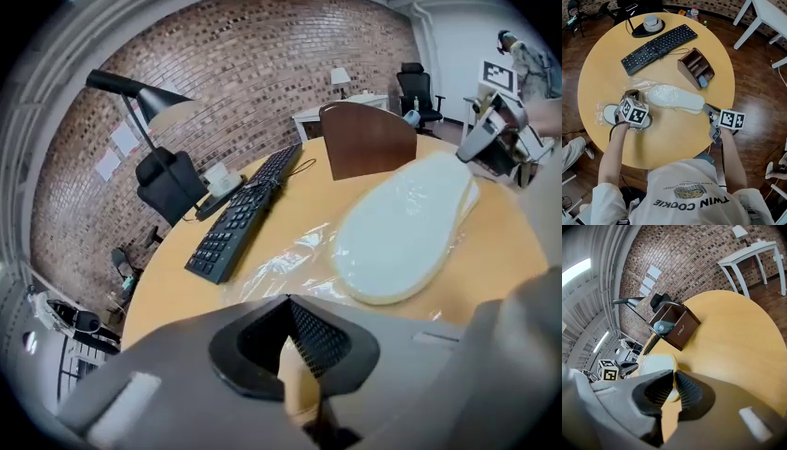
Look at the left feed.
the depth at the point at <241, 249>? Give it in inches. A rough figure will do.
8 in, roughly.
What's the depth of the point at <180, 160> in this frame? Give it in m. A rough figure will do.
Approximately 0.94 m.
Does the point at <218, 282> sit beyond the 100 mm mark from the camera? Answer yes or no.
Yes.
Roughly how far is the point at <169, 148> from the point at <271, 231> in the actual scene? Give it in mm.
The distance is about 1528 mm.
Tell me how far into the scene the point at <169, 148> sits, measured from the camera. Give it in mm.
Maybe 1050 mm.
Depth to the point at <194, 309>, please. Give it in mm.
The camera is 185 mm from the point at <194, 309>.
